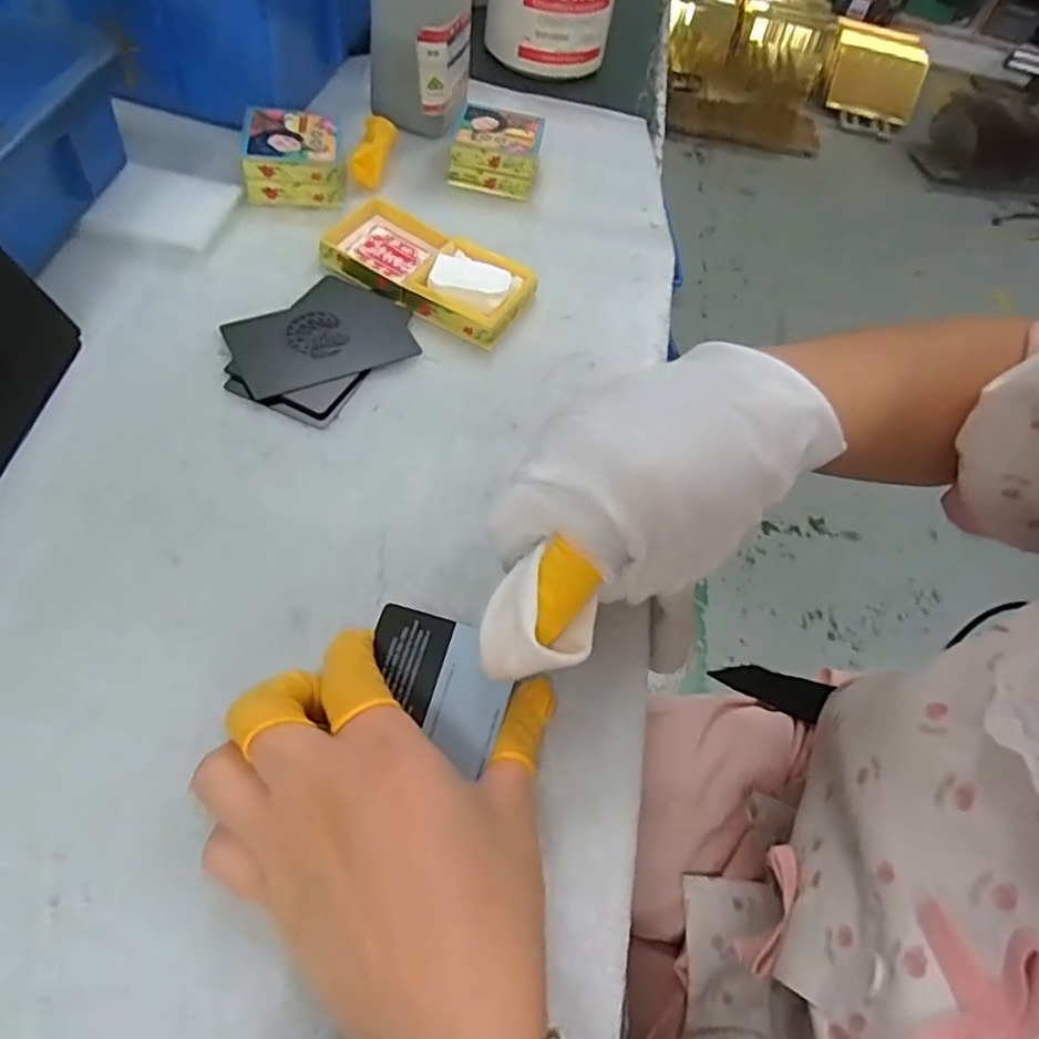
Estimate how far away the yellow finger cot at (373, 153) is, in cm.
43.1
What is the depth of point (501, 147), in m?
0.432
